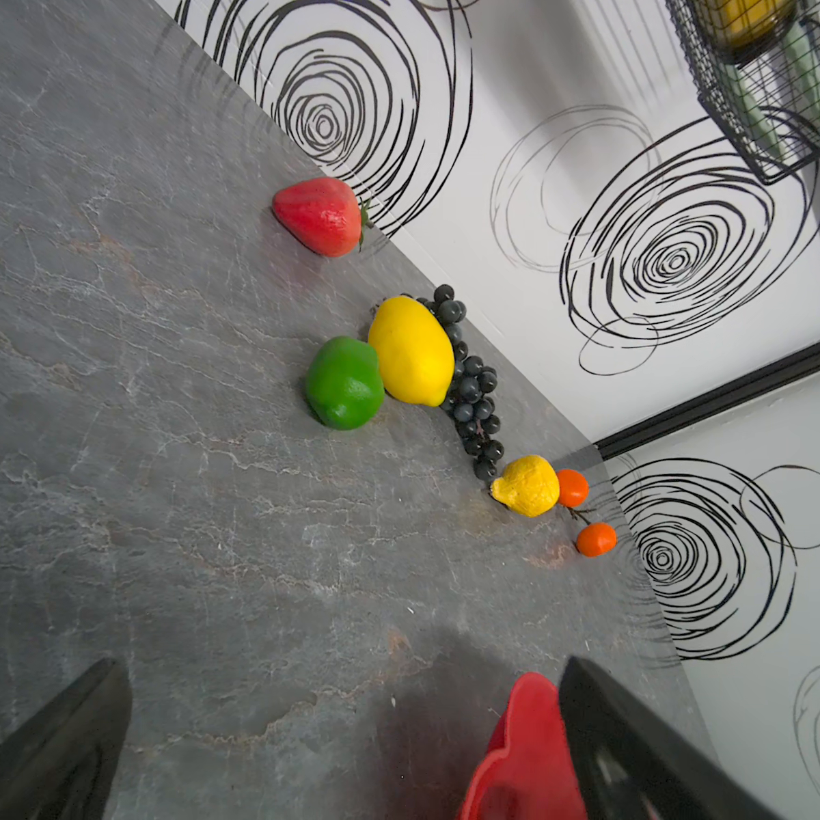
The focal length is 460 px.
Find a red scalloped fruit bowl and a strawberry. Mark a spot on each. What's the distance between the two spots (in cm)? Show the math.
Red scalloped fruit bowl: at (526, 784), depth ~ 27.3 cm
Strawberry: at (317, 209), depth ~ 36.6 cm
Difference across the image ~ 38.3 cm
Depth difference = 36.6 - 27.3 = 9.3 cm
Total distance = sqrt(difference across the image**2 + depth difference**2) = sqrt(38.3**2 + 9.3**2) = 39.4 cm
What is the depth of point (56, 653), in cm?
15.1
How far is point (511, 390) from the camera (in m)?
0.640
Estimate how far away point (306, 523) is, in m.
0.256
